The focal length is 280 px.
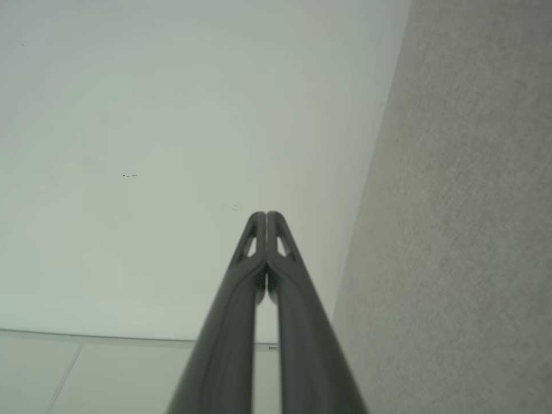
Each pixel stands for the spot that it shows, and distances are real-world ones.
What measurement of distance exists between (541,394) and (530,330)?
3.1cm

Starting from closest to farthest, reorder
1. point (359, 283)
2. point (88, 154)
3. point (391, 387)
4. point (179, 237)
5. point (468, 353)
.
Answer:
point (468, 353), point (391, 387), point (359, 283), point (88, 154), point (179, 237)

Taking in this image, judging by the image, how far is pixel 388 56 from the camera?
0.495 meters

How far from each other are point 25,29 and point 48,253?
49.5cm

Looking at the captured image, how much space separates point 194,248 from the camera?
2.200ft

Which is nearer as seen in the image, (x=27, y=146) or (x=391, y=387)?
(x=391, y=387)

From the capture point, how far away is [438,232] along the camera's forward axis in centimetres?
21.8

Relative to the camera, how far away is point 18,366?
2.185ft

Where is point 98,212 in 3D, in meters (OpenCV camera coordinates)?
(-0.401, 0.012, 0.610)

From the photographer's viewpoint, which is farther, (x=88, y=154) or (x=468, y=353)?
(x=88, y=154)

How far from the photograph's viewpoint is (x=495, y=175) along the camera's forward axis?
163 mm

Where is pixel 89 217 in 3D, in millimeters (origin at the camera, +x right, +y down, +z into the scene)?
(-425, 23, 615)

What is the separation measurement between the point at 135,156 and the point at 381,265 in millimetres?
495

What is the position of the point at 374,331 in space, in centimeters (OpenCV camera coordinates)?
(12.1, 15.4, 34.9)

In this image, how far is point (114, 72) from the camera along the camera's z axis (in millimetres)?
486

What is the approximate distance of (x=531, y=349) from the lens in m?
0.142

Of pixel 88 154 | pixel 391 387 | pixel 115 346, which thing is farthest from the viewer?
pixel 115 346

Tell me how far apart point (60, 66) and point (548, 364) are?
2.323ft

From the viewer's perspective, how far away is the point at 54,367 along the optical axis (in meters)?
0.687

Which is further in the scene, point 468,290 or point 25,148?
point 25,148

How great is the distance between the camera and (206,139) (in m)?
0.552

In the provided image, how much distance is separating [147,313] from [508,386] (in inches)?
32.57

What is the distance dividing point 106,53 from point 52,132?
0.198m
